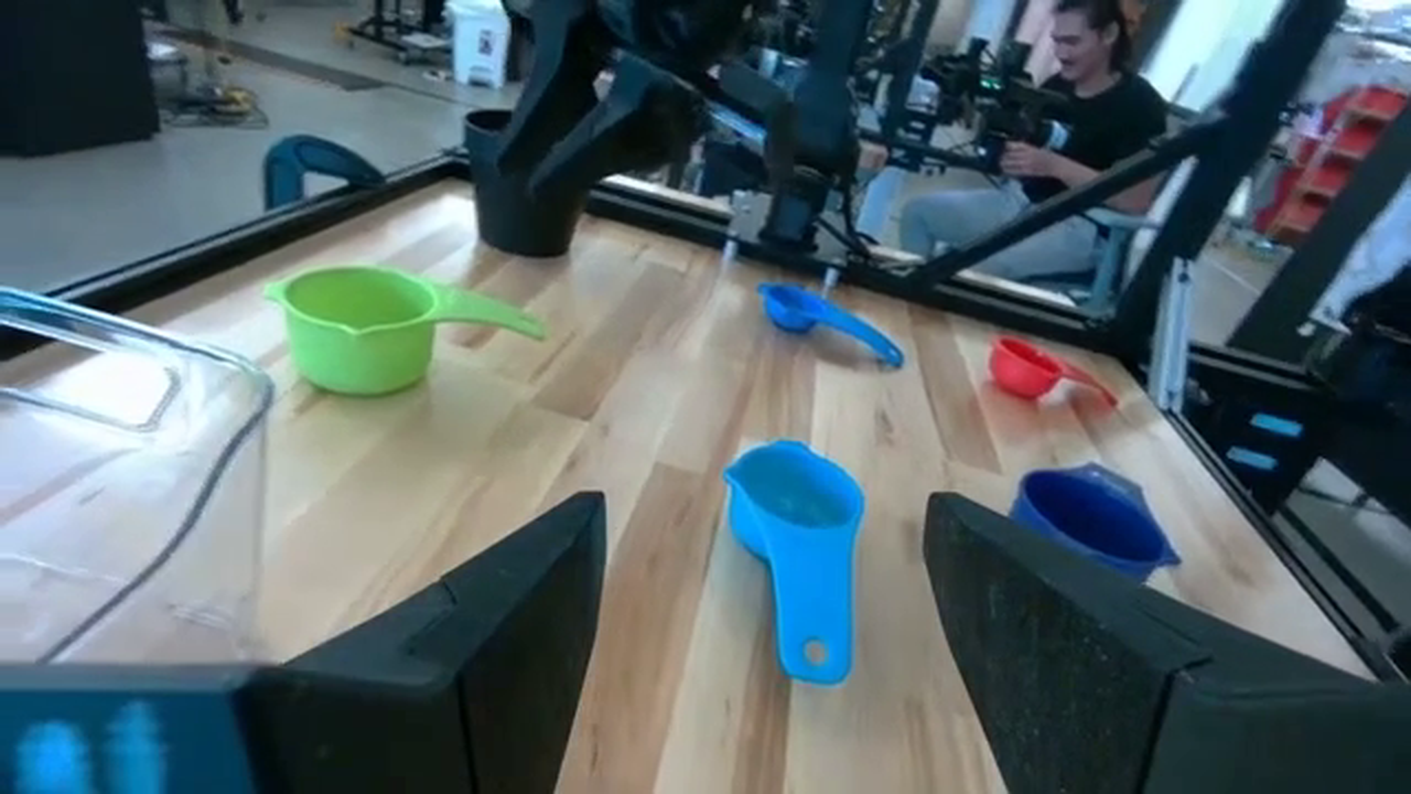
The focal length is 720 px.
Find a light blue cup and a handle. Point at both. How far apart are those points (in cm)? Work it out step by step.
Light blue cup: at (796, 497), depth ≈ 37.0 cm
Handle: at (464, 307), depth ≈ 40.6 cm
Gap across the image ≈ 21.2 cm
Depth gap = 40.6 - 37.0 = 3.6 cm
Total distance = √(gap across the image² + depth gap²) = √(21.2² + 3.6²) = 21.5 cm
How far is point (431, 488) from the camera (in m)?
0.34
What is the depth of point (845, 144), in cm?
66.1
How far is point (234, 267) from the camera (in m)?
0.48
